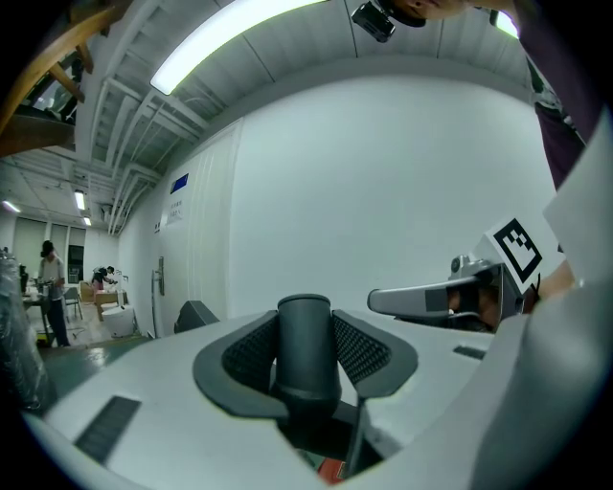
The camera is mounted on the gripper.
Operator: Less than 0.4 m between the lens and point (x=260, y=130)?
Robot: No.
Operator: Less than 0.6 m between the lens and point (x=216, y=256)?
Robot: No.
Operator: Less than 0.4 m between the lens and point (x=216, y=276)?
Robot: No.
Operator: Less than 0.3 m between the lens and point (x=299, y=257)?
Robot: No.
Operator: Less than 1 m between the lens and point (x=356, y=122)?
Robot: Yes.
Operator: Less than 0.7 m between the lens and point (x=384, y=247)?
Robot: Yes.
